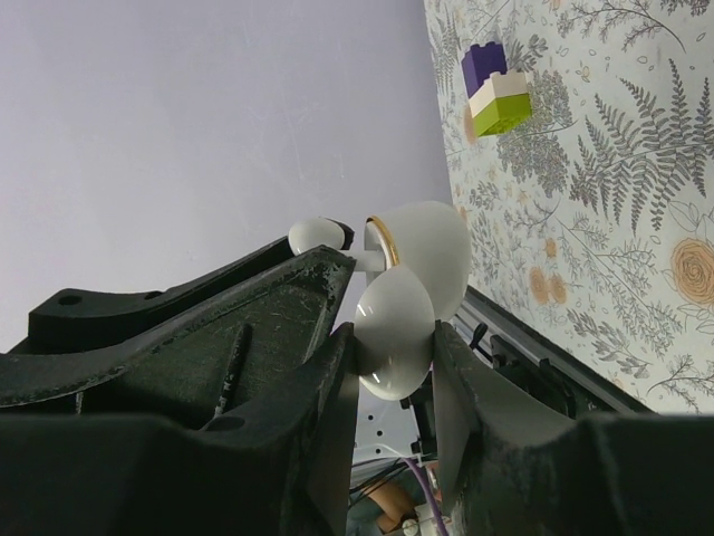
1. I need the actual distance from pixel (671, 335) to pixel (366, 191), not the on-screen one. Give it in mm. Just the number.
558
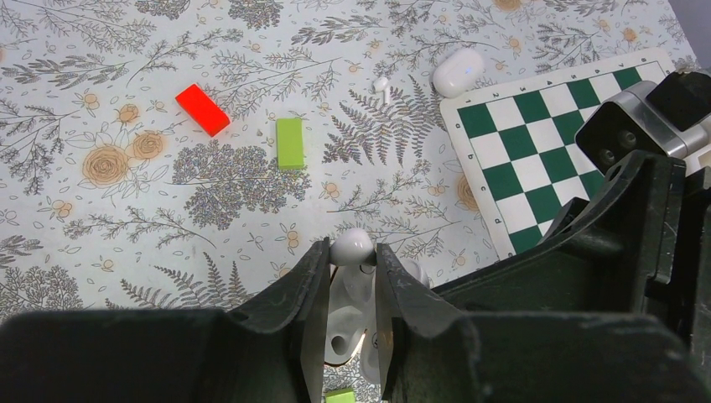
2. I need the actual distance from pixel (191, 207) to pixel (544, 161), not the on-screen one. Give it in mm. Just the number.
378
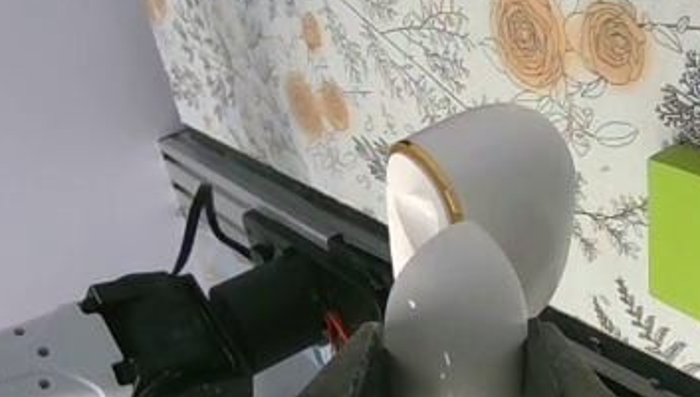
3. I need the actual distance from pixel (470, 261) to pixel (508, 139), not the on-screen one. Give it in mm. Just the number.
27
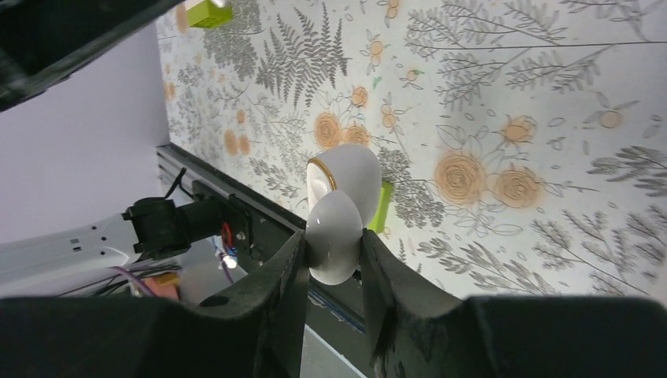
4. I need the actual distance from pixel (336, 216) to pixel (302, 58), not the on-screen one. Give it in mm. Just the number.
273
